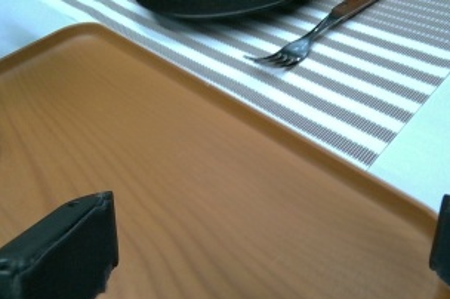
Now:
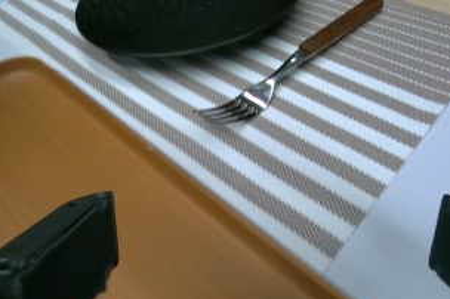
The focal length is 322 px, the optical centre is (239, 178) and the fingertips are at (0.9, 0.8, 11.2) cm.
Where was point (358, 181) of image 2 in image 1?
[389, 111]
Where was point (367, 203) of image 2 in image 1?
[397, 127]
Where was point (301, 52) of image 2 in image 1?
[332, 16]
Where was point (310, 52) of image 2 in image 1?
[340, 15]
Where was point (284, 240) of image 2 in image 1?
[328, 152]
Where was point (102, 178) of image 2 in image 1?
[166, 112]
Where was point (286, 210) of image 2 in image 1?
[327, 132]
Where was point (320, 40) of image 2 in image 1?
[350, 5]
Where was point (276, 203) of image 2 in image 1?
[317, 127]
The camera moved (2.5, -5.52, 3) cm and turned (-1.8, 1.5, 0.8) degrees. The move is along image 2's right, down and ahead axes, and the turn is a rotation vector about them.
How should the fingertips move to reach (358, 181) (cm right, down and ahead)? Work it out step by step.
Match in image 1: (389, 111)
Lens distortion: small
With the camera's turn undone = (389, 111) rotated by (1.8, -1.5, -0.8) degrees = (379, 99)
Shift in y = 99 − 181 = -82 px
Pixels from centre = 99 − 178 = -79 px
Depth = (focal length × move down − pixels from centre × move ahead) / shift = (322 × (-5.52) − (-79) × 3) / (-82) = (-1777.44 − (-237)) / (-82) = -1540.44 / (-82) = 18.8 cm
Right of the camera = (x − centre x) × depth / focal length = (358 − 239) × 18.8 / 322 = 6.9 cm
Down from the camera = (y − centre y) × depth / focal length = (181 − 178) × 18.8 / 322 = 0.2 cm
From the fingertips = (right, down, depth) − fingertips = (6.9, 0.2, 18.8) − (0.9, 0.8, 11.2) = (6.0, -0.6, 7.6) cm
Between the fingers? no
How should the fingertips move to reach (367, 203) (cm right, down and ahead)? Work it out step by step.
Match in image 1: (397, 127)
Lens distortion: small
With the camera's turn undone = (397, 127) rotated by (1.8, -1.5, -0.8) degrees = (387, 115)
Shift in y = 115 − 203 = -88 px
Pixels from centre = 115 − 178 = -63 px
Depth = (focal length × move down − pixels from centre × move ahead) / shift = (322 × (-5.52) − (-63) × 3) / (-88) = (-1777.44 − (-189)) / (-88) = -1588.44 / (-88) = 18.1 cm
Right of the camera = (x − centre x) × depth / focal length = (367 − 239) × 18.1 / 322 = 7.2 cm
Down from the camera = (y − centre y) × depth / focal length = (203 − 178) × 18.1 / 322 = 1.4 cm
From the fingertips = (right, down, depth) − fingertips = (7.2, 1.4, 18.1) − (0.9, 0.8, 11.2) = (6.3, 0.6, 6.9) cm
Between the fingers? no
